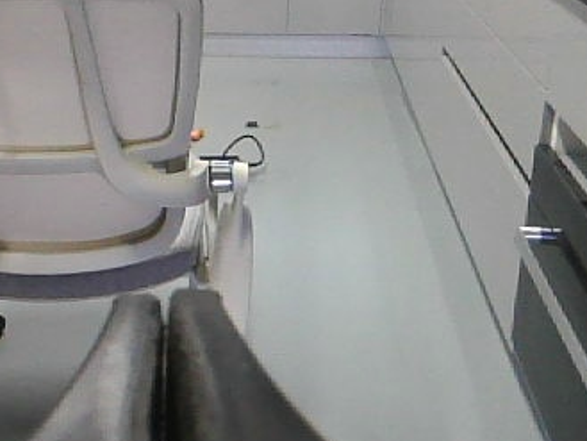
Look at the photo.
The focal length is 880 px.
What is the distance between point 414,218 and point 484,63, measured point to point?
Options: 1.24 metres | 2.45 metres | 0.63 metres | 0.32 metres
0.63 metres
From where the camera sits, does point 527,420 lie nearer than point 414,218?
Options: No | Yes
Yes
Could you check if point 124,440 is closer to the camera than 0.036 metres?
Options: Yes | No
No
